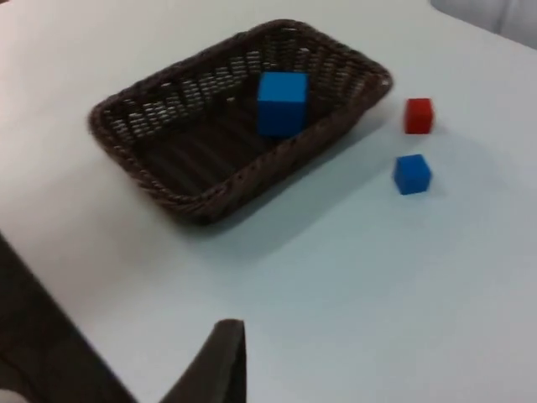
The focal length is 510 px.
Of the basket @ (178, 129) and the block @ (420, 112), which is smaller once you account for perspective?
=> the block
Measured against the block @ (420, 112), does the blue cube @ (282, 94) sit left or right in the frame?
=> left
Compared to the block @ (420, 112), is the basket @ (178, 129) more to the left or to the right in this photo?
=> left
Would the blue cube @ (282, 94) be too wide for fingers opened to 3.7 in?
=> no
